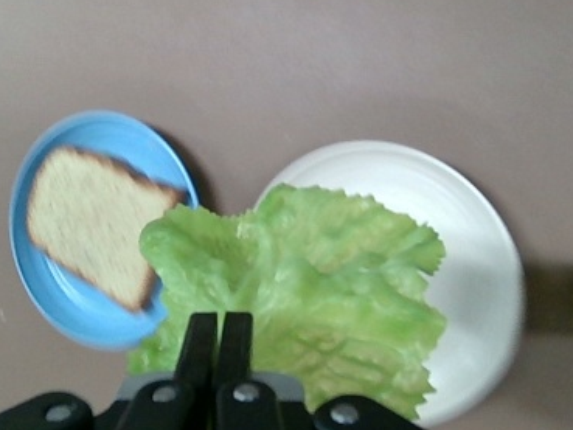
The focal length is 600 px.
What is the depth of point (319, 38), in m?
0.468
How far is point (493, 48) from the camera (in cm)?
42.0
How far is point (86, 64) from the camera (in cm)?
54.9
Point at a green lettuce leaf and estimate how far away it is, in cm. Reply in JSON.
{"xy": [326, 267], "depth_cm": 17.7}
